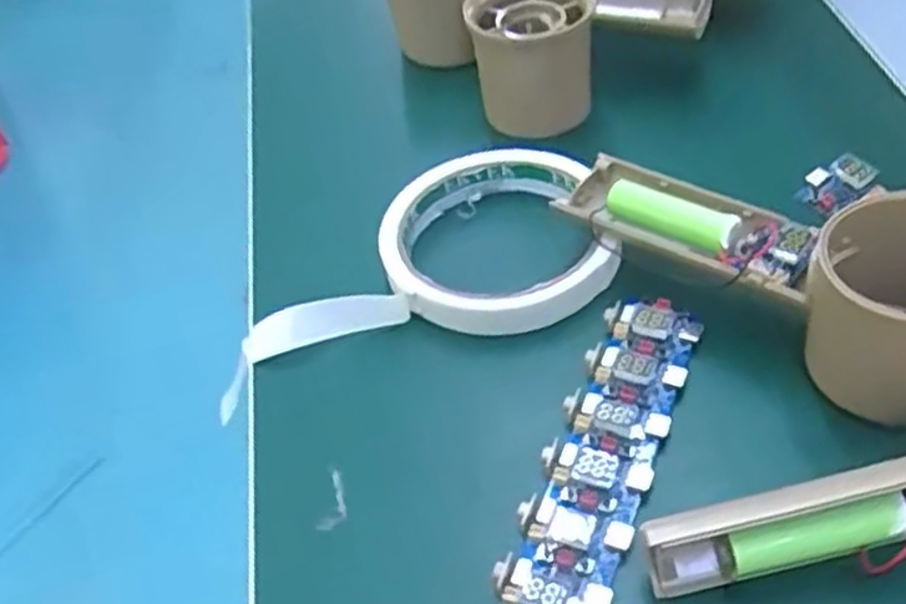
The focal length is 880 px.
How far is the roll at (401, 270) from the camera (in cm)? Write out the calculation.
Edges: (235, 368), (620, 252)
Physical size ≈ 15.7 cm
Size in pixels = √((620 - 235)² + (368 - 252)²) = 402 px
Distance = focal length × physical size / size in pixels = 880 × 15.7 / 402 = 34.4 cm
